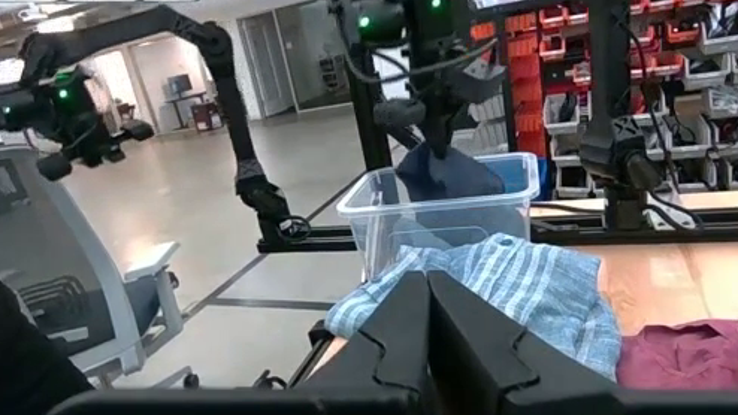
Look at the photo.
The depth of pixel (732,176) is two hundred six centimetres.
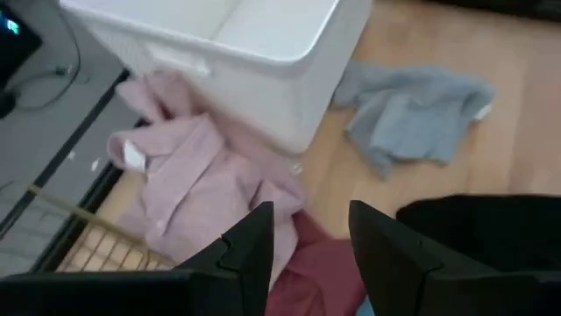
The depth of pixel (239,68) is twenty-six centimetres.
